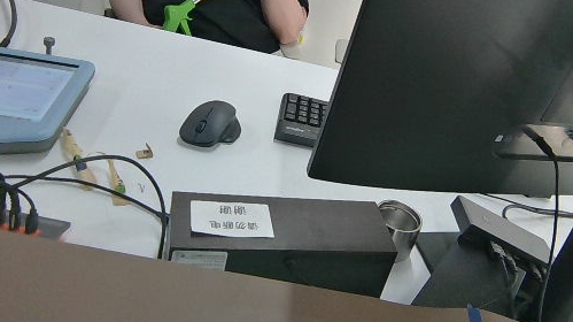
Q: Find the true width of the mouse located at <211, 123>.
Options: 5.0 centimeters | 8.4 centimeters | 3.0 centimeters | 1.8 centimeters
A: 8.4 centimeters
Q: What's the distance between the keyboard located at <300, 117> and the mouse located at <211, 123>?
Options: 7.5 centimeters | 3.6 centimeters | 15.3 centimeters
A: 15.3 centimeters
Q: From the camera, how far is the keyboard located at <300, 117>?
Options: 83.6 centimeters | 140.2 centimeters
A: 83.6 centimeters
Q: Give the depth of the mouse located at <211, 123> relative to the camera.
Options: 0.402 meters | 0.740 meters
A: 0.740 meters
